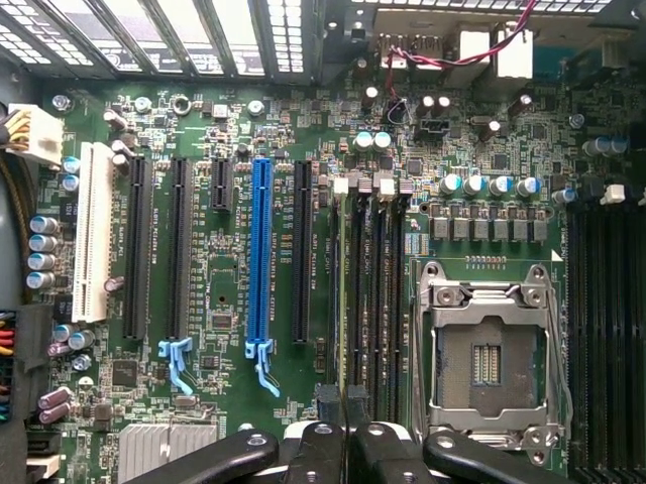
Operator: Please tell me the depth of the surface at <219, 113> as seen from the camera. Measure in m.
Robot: 0.206 m.
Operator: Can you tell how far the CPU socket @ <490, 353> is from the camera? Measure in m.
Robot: 0.202 m.
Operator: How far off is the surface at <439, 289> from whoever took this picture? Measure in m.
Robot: 0.201 m.
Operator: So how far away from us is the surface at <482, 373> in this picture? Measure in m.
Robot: 0.201 m.
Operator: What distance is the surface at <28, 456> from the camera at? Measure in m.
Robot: 0.192 m.
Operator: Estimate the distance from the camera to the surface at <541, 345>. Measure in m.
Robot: 0.203 m.
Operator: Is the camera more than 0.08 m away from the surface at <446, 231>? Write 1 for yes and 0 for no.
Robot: 1
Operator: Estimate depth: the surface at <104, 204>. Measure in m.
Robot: 0.196 m.
